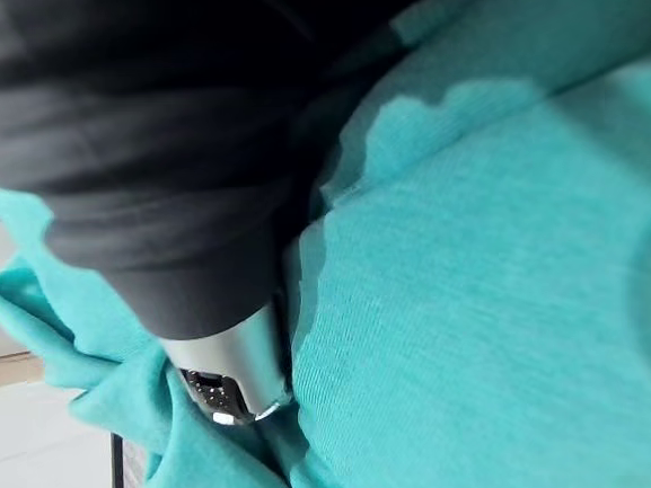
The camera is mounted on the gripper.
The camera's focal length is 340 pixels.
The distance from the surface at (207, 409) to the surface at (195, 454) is 1.7cm.
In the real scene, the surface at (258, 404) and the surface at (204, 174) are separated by 5.6cm, point to point.
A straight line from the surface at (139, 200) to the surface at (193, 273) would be 1.8cm long.
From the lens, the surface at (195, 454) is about 8.9cm away.
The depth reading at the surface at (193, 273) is 7.2cm.
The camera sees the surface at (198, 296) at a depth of 7.4cm.
